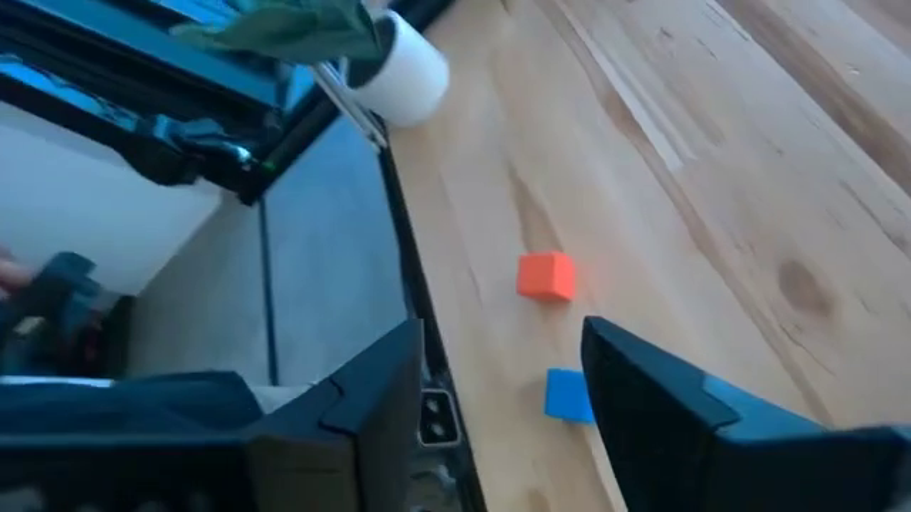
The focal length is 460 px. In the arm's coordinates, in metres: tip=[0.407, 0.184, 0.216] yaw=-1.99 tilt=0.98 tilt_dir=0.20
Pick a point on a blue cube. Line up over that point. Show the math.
Blue cube: at (567, 406)
Where the gripper would land: (729, 400)
Gap right in the image ≈ -0.086 m
Gap up in the image ≈ 0.000 m
Image right, in the arm's axes = (cos(yaw), sin(yaw)) = (cos(-1.99), sin(-1.99)) = (-0.407, -0.913)
Image up, in the arm's axes = (-sin(yaw), cos(yaw)) = (0.913, -0.407)
Move = gap right × image right + gap up × image up = -0.086 × (-0.407, -0.913) + 0.000 × (0.913, -0.407) = (0.035, 0.079) m
New position = tip + move = (0.407, 0.184) + (0.035, 0.079) = (0.442, 0.263) m
Distance to move = √(0.035² + 0.079²) = 0.086 m
Lined up to begin with (within 0.02 m)? 0.086 ≥ 0.02, so no
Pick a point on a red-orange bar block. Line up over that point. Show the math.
Red-orange bar block: at (545, 283)
Where the gripper would land: (729, 400)
Gap right in the image ≈ -0.093 m
Gap up in the image ≈ 0.082 m
Image right, in the arm's axes = (cos(yaw), sin(yaw)) = (cos(-1.99), sin(-1.99)) = (-0.407, -0.913)
Image up, in the arm's axes = (-sin(yaw), cos(yaw)) = (0.913, -0.407)
Move = gap right × image right + gap up × image up = -0.093 × (-0.407, -0.913) + 0.082 × (0.913, -0.407) = (0.113, 0.052) m
New position = tip + move = (0.407, 0.184) + (0.113, 0.052) = (0.520, 0.236) m
Distance to move = √(0.113² + 0.052²) = 0.124 m
Lined up to begin with (within 0.02 m)? 0.124 ≥ 0.02, so no
